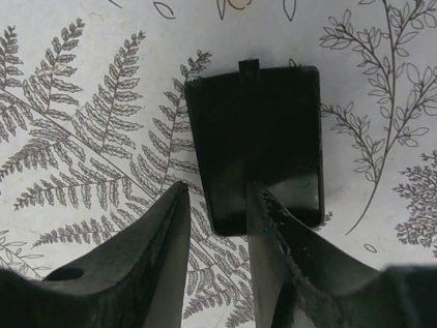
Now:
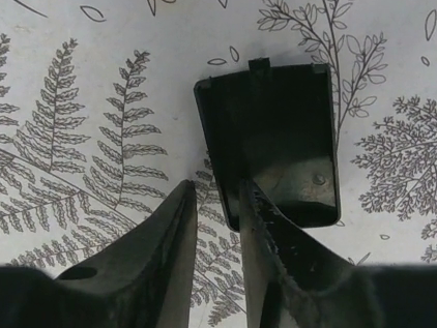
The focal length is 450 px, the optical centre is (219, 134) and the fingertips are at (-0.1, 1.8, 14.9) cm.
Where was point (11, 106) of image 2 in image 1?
[75, 86]
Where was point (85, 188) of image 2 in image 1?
[130, 174]
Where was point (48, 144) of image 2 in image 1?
[102, 127]
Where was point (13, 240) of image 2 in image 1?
[56, 212]
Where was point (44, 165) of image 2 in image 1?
[95, 146]
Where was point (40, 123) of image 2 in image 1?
[99, 106]
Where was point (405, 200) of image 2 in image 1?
out of view
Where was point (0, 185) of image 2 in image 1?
[53, 159]
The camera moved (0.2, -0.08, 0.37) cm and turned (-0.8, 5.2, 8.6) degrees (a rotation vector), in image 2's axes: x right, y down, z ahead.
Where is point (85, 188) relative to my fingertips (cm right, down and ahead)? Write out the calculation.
Match in image 1: (130, 174)
Lens distortion: small
With the camera's turn undone = (130, 174) rotated by (0.8, -5.2, -8.6) degrees = (94, 185)
Shift in x = 94 - 85 = 9 px, too small to triangulate
Depth by eye ≈ 14.6 cm
Right of the camera = (x - centre x) × depth / focal length = (85 - 219) × 14.6 / 450 = -4.3 cm
Down from the camera = (y - centre y) × depth / focal length = (188 - 134) × 14.6 / 450 = 1.8 cm
Offset = (right, down, depth) - fingertips = (-4.3, 1.8, 14.6) - (-0.1, 1.8, 14.9) = (-4.2, 0.0, -0.3) cm
If I closed now, would that point be between the fingertips? maybe
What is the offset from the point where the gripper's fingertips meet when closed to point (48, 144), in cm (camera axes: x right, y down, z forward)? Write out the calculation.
Match in image 1: (102, 127)
Lens distortion: small, but the point shifts too little to triangulate reliably
Depth by eye ≈ 13.7 cm
Right of the camera = (x - centre x) × depth / focal length = (48 - 219) × 13.7 / 450 = -5.2 cm
Down from the camera = (y - centre y) × depth / focal length = (144 - 134) × 13.7 / 450 = 0.3 cm
Offset = (right, down, depth) - fingertips = (-5.2, 0.3, 13.7) - (-0.1, 1.8, 14.9) = (-5.1, -1.5, -1.2) cm
If I closed now, would that point be between the fingertips? no
